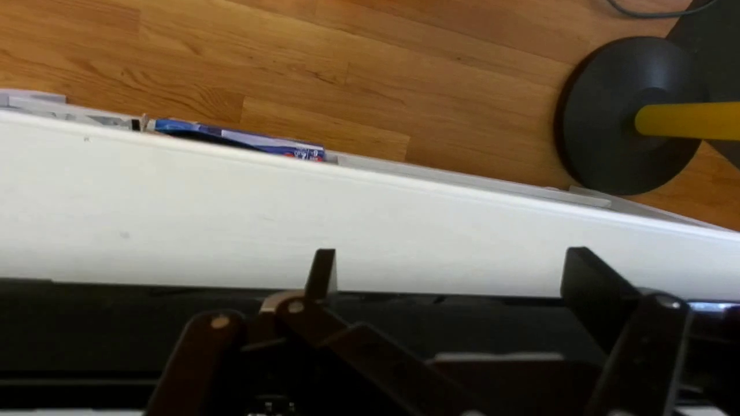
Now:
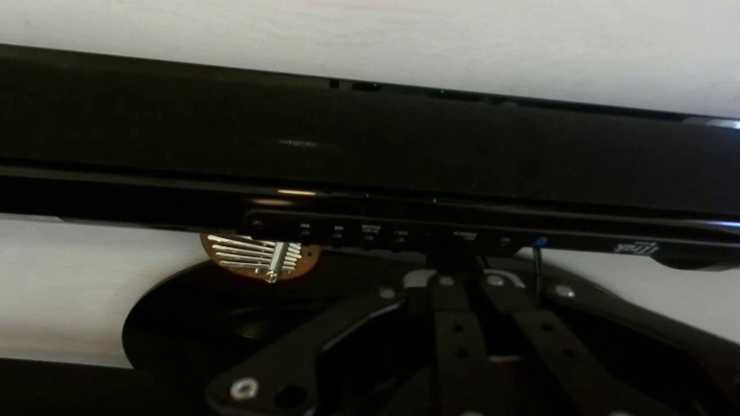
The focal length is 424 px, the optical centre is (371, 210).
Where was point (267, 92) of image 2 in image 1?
[245, 308]
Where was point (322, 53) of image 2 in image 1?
[284, 267]
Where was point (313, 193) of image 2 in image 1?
hidden
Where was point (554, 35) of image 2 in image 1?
[441, 248]
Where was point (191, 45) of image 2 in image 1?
[192, 267]
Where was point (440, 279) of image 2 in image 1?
on the gripper
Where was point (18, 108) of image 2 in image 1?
[77, 335]
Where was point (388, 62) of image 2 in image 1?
hidden
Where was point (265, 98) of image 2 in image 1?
[244, 313]
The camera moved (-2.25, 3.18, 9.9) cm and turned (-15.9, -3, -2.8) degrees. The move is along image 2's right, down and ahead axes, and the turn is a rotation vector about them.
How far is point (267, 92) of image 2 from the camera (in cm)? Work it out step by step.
Same point in image 1: (245, 308)
Lens distortion: small
With the camera's turn undone = (245, 308) rotated by (15.9, 3, 2.8) degrees = (270, 183)
Shift in y = 183 − 92 = 91 px
Pixels from centre = 183 − 210 = -27 px
Depth = (focal length × move down − pixels from centre × move ahead) ÷ shift = (424 × 3.18 − (-27) × 9.9) ÷ 91 = (1348.32 − (-267.3)) ÷ 91 = 1615.62 ÷ 91 = 17.8 cm
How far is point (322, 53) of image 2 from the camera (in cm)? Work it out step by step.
Same point in image 1: (284, 267)
Lens distortion: small
With the camera's turn undone = (284, 267) rotated by (15.9, 3, 2.8) degrees = (307, 145)
Shift in y = 145 − 53 = 92 px
Pixels from centre = 145 − 210 = -65 px
Depth = (focal length × move down − pixels from centre × move ahead) ÷ shift = (424 × 3.18 − (-65) × 9.9) ÷ 92 = (1348.32 − (-643.5)) ÷ 92 = 1991.82 ÷ 92 = 21.7 cm
